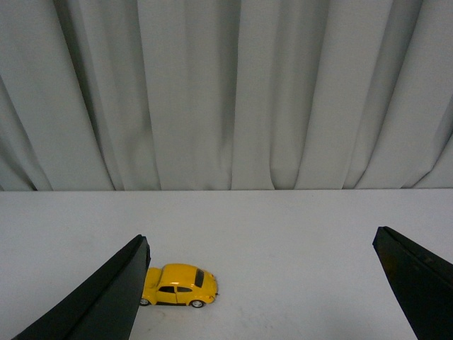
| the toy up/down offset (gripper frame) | 22.4 cm down |
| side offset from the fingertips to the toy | 6.8 cm left |
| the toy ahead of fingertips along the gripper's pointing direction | 15.6 cm |
